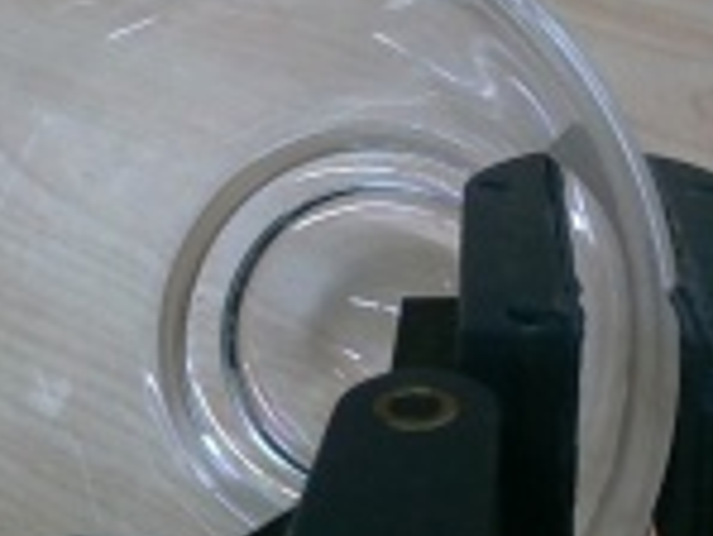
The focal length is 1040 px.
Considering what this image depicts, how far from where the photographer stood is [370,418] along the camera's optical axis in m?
0.072

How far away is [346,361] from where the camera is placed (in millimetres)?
149

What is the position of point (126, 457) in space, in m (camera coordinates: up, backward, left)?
(-0.027, -0.157, 0.032)

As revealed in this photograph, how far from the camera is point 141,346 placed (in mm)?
162

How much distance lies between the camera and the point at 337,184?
15.2 cm

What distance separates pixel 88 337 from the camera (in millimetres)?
163

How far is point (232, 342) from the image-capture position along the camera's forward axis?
0.154m

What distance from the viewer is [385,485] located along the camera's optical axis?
0.214 feet

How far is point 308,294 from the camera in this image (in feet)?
0.497

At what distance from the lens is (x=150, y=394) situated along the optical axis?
15.9cm
